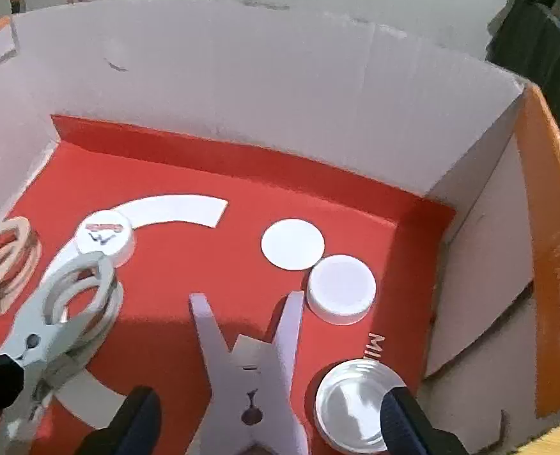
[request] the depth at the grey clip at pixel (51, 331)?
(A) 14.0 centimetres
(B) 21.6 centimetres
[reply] (A) 14.0 centimetres
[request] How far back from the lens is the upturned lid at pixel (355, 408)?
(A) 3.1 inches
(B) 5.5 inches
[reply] (B) 5.5 inches
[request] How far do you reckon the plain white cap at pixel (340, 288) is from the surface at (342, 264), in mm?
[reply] 12 millimetres
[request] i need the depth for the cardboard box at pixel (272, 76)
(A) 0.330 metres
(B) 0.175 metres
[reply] (B) 0.175 metres
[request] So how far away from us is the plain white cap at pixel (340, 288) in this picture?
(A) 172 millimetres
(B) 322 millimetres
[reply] (A) 172 millimetres
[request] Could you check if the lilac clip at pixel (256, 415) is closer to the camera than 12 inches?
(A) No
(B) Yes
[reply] (B) Yes
